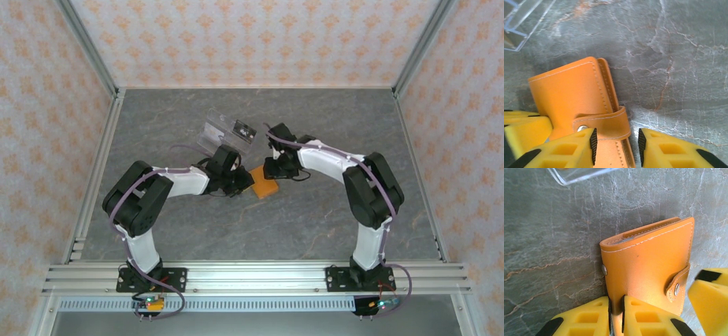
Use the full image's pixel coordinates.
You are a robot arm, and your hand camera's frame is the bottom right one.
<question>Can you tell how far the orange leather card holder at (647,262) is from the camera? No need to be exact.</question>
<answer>9 cm</answer>
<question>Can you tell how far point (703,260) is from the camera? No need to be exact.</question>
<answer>22 cm</answer>
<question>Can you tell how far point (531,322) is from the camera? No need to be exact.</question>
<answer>7 cm</answer>
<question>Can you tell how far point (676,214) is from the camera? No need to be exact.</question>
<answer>12 cm</answer>
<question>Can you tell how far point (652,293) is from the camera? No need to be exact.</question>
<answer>10 cm</answer>
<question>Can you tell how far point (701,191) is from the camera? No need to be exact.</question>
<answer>14 cm</answer>
